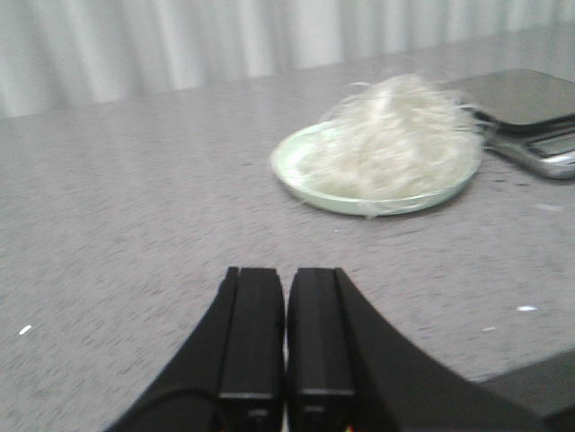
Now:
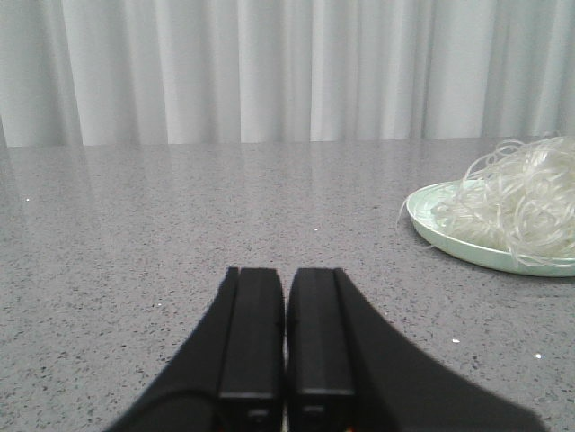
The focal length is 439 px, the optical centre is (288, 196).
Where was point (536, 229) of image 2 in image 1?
[386, 175]
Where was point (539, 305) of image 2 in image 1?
[396, 245]
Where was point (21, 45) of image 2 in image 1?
out of view
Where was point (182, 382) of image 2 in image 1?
on the gripper
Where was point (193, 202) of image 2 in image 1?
[49, 194]
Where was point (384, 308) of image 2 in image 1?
hidden
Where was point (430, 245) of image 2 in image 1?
[299, 201]
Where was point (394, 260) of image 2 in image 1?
[269, 224]
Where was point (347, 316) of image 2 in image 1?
on the gripper
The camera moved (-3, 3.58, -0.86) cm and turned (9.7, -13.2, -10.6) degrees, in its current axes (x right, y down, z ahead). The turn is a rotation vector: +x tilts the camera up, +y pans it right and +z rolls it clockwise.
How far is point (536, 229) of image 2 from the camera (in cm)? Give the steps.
Same point in image 1: (386, 175)
Lens distortion: small
Corrected for the turn = (386, 175) rotated by (-9.7, 13.2, 10.6) degrees = (497, 281)
Parallax in y = 281 - 229 = 52 px
Pixels from centre = 281 - 196 = 85 px
Depth = (focal length * move down - pixels from centre * move ahead) / parallax = (439 * 3.58 - 85 * (-0.86)) / 52 = (1571.62 - (-73.1)) / 52 = 1644.72 / 52 = 31.6 cm
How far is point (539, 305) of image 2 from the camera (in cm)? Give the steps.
Same point in image 1: (396, 245)
Lens distortion: small
Corrected for the turn = (396, 245) rotated by (-9.7, 13.2, 10.6) degrees = (498, 362)
Parallax in y = 362 - 305 = 57 px
Pixels from centre = 362 - 196 = 166 px
Depth = (focal length * move down - pixels from centre * move ahead) / parallax = (439 * 3.58 - 166 * (-0.86)) / 57 = (1571.62 - (-142.76)) / 57 = 1714.38 / 57 = 30.1 cm
